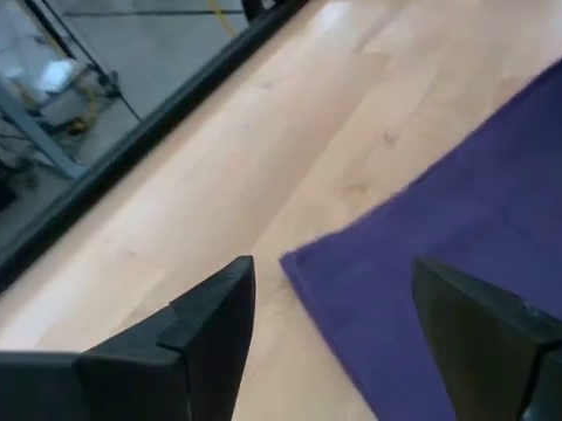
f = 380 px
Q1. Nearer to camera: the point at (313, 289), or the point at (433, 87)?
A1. The point at (313, 289)

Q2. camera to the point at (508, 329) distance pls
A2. 6.4 cm

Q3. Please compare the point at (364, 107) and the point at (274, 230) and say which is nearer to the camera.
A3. The point at (274, 230)

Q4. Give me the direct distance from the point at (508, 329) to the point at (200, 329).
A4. 5.4 cm

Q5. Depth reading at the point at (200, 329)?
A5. 6.6 cm

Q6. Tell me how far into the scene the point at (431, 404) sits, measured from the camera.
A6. 15.3 cm

